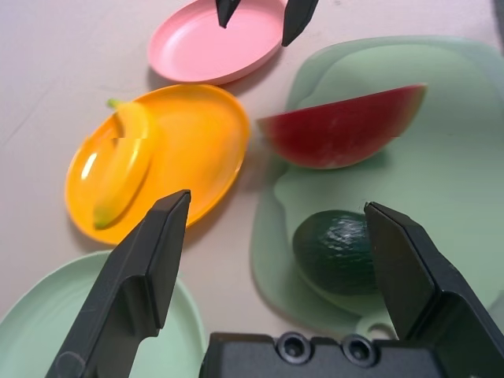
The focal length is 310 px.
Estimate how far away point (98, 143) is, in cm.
37.8
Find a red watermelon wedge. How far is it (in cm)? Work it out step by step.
Location: (331, 135)
Endpoints: (274, 148), (412, 118)
Apparent size = √((412 - 274)² + (148 - 118)²) = 141 px
Physical size ≈ 10.6 cm
Distance = focal length · physical size / apparent size = 310 · 10.6 / 141 = 23.3 cm
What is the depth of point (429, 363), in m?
0.058
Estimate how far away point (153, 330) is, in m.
0.091
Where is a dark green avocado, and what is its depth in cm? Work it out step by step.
Location: (331, 246)
Endpoints: (326, 211), (339, 294)
Apparent size = √((339 - 326)² + (294 - 211)²) = 84 px
Physical size ≈ 5.1 cm
Distance = focal length · physical size / apparent size = 310 · 5.1 / 84 = 18.8 cm
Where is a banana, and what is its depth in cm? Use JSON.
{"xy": [124, 173], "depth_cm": 31.7}
